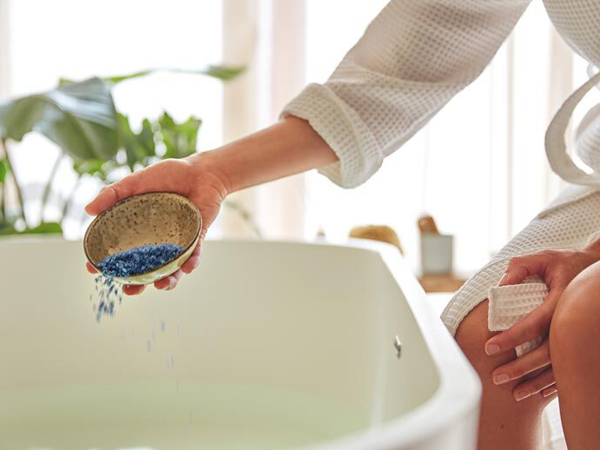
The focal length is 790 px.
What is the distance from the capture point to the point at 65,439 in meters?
1.37

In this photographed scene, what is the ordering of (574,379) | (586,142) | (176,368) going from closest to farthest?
(574,379) → (586,142) → (176,368)

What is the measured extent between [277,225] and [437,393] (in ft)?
7.32

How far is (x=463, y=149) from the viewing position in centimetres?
263

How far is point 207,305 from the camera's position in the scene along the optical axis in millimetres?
1459

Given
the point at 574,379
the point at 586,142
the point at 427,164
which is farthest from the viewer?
the point at 427,164

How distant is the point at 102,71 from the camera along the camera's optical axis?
275 cm

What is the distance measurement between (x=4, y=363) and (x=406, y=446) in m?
1.21

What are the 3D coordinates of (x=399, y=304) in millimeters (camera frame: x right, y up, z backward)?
(115, -91, -908)

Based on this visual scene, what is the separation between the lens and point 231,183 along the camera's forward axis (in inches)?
42.6

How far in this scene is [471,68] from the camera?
1.17 metres

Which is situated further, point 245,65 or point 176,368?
point 245,65

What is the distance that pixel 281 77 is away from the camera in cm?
265

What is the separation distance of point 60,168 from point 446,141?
53.1 inches

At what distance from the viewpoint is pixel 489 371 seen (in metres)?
0.82

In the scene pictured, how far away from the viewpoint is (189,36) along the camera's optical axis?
2.73 m

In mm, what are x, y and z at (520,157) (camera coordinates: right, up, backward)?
(730, 223, -2618)

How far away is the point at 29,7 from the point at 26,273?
62.8 inches

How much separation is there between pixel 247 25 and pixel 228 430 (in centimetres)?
162

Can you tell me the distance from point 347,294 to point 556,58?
159cm

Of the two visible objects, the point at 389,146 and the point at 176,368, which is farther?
the point at 176,368

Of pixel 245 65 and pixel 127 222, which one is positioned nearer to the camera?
pixel 127 222

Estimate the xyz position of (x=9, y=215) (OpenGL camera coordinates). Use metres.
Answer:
(-0.81, 0.03, -2.22)
